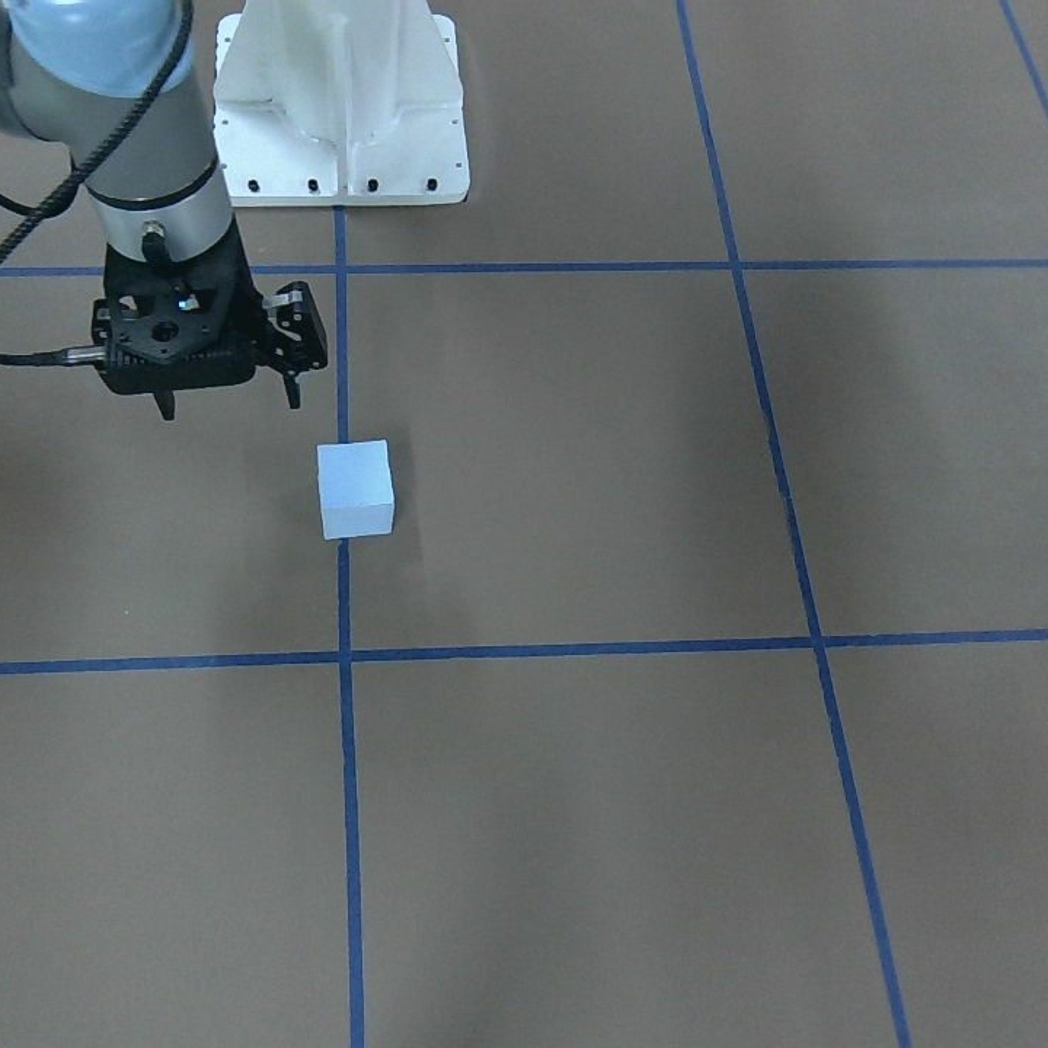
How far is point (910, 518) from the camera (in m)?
0.917
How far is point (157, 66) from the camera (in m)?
0.471
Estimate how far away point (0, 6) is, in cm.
49.0
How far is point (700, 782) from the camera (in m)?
0.808
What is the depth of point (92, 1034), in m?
0.710
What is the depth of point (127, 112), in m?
0.483
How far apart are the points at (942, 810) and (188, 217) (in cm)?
72.2
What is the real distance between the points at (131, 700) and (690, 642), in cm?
46.6
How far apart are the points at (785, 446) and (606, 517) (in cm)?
19.1
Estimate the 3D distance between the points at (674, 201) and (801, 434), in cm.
29.6
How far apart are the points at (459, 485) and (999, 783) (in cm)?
50.6
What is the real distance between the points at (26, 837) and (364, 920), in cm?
26.4
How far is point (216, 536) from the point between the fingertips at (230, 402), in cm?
17.6
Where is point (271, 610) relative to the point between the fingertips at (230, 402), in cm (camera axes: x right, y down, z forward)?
1.4, 16.1, 11.4
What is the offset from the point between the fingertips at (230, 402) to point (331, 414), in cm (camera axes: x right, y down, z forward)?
5.7, -1.4, 19.1
